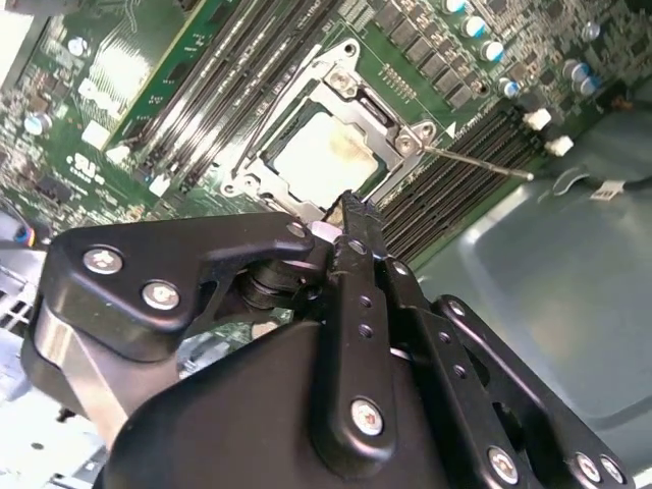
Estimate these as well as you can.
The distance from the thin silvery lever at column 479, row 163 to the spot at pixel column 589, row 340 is 10 centimeters.
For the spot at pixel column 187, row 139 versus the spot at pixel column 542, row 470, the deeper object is the spot at pixel column 187, row 139.
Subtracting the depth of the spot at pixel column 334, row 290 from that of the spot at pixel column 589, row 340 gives 6 centimeters.
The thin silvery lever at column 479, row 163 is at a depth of 21 centimeters.
